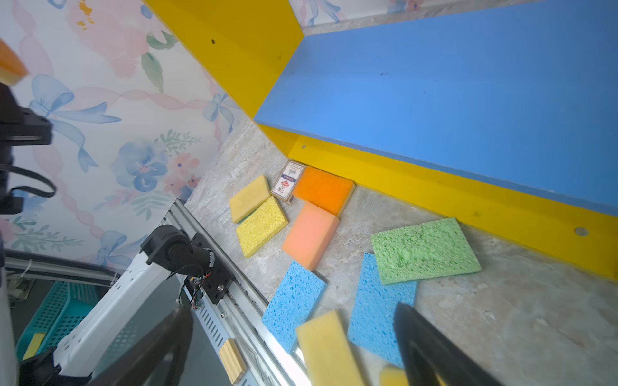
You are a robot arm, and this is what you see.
Operator: Between the green sponge @ (x=423, y=251) and the orange sponge @ (x=323, y=189), which object is the closer one to the gripper's fingertips?
Robot: The green sponge.
Operator: What horizontal direction, left or right, takes the green sponge @ (x=423, y=251) to the blue sponge @ (x=301, y=288) in this picture?
Robot: Left.
Operator: Relative to where the blue sponge @ (x=301, y=288) is in the frame, is the pale yellow sponge @ (x=267, y=220) up or down?
Robot: Up.
Operator: Relative to the pale yellow sponge @ (x=267, y=220), is the gripper on the right or the left in this photo?
Robot: Right.
Operator: From the camera's point of view, does the pale yellow sponge @ (x=267, y=220) need to move closer or farther to get to the green sponge @ (x=423, y=251)?
Robot: Closer.
